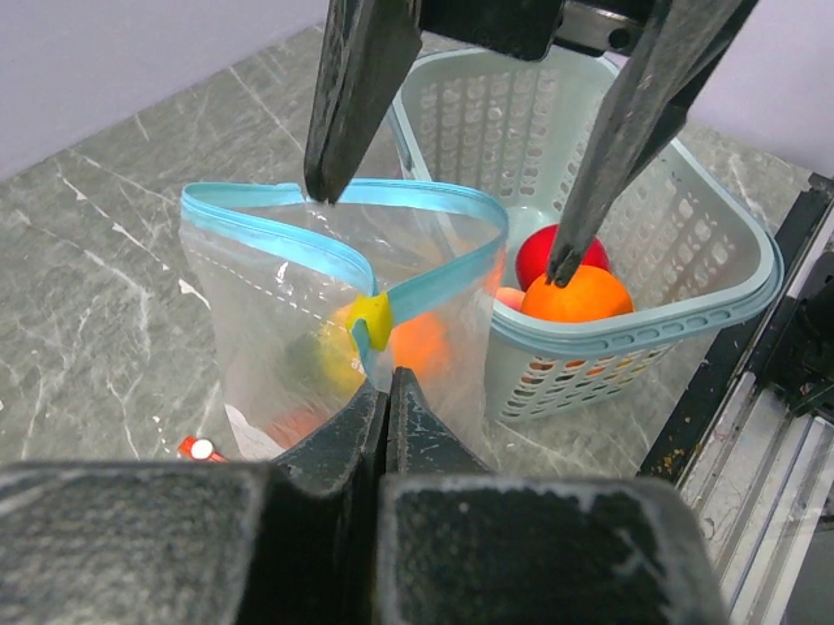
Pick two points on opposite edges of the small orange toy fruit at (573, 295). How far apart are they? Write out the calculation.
Physical size: about 6.7 cm
Edge pixels: (522, 306), (623, 286)
Size in pixels = sqrt((623 - 522)^2 + (306 - 286)^2) = 103 px
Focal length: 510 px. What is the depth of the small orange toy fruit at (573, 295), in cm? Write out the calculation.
Depth = focal length * physical size / size in pixels = 510 * 6.7 / 103 = 33.2 cm
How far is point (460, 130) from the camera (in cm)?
46.8
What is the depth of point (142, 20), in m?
0.594
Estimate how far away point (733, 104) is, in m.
0.669
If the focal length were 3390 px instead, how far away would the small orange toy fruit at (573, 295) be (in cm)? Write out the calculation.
Depth = focal length * physical size / size in pixels = 3390 * 6.7 / 103 = 220.5 cm
